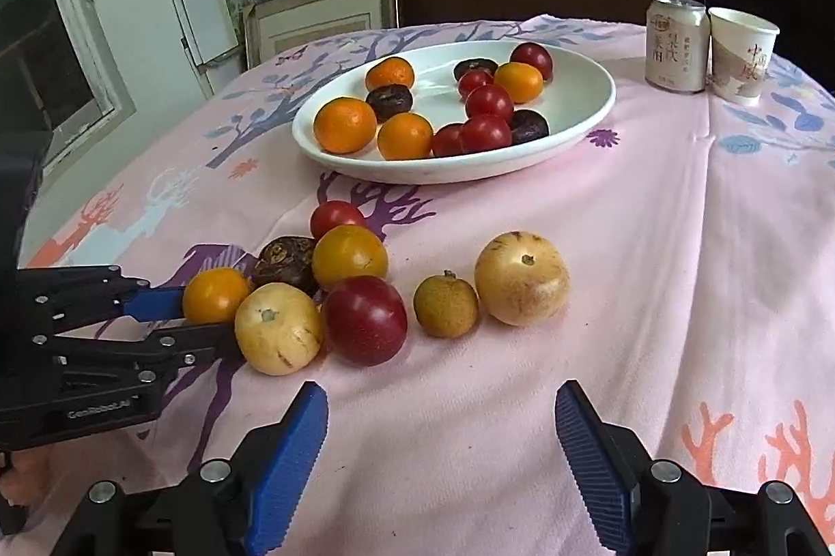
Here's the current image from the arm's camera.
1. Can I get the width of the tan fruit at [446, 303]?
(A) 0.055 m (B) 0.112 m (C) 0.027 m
(C) 0.027 m
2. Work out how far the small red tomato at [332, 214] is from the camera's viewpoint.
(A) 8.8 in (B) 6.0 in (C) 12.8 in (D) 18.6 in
(A) 8.8 in
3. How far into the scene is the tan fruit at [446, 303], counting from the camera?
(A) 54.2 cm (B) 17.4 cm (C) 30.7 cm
(B) 17.4 cm
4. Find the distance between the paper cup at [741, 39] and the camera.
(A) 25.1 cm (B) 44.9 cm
(A) 25.1 cm
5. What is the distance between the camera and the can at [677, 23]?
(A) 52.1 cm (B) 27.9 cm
(B) 27.9 cm
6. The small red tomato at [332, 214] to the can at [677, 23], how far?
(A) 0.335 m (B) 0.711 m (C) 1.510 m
(A) 0.335 m
